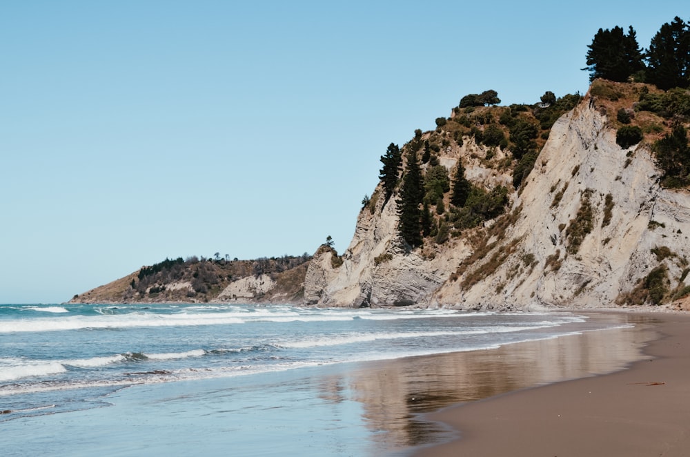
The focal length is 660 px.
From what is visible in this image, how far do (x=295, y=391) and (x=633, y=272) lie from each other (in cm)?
3728

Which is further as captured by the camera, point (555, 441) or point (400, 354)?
point (400, 354)

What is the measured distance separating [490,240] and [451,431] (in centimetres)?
6322

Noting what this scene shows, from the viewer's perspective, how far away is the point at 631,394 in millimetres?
9352

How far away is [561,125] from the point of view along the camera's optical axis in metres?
64.8

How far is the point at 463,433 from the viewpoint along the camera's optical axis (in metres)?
7.39

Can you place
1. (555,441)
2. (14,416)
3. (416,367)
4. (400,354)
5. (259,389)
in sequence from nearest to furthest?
(555,441) < (14,416) < (259,389) < (416,367) < (400,354)

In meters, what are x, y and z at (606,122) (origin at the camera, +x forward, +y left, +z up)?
(53.34, -20.99, 8.51)

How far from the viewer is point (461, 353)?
18844mm

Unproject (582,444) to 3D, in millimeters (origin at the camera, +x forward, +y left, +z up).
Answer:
(6441, -2300, -2100)

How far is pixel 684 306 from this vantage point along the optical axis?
35438 millimetres

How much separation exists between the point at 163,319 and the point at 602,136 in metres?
36.5

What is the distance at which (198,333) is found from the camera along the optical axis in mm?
31594

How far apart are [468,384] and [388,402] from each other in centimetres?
217

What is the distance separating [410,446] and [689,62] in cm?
6369

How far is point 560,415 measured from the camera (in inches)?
318

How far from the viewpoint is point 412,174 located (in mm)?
78750

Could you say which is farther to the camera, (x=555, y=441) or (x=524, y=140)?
(x=524, y=140)

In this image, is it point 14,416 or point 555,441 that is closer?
point 555,441

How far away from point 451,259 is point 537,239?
1745 cm

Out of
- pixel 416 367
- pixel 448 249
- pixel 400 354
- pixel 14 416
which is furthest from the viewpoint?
pixel 448 249

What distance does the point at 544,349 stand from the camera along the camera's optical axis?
728 inches

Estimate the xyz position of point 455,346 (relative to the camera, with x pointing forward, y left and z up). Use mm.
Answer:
(21531, -3593, -3817)
